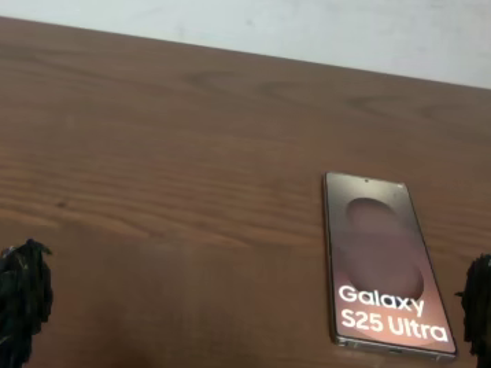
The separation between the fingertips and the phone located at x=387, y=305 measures 23.3 cm.
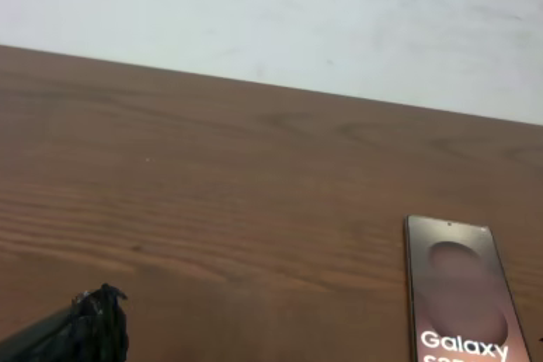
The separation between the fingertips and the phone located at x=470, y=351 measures 23.7 cm.
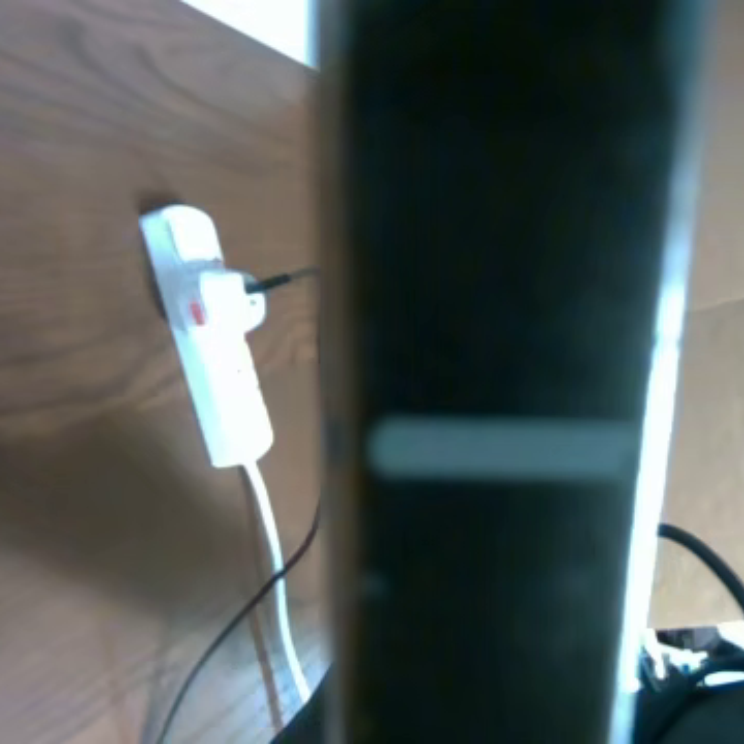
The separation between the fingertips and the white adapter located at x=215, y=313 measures 45.0 cm.
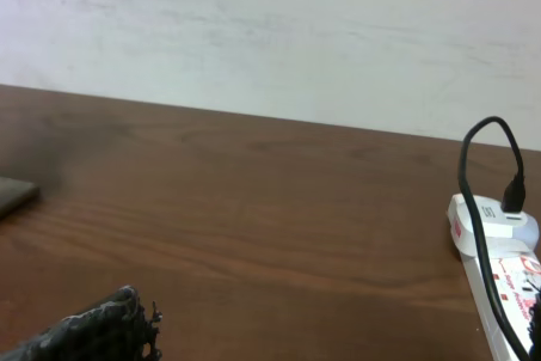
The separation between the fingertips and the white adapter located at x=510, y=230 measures 28.5 cm.
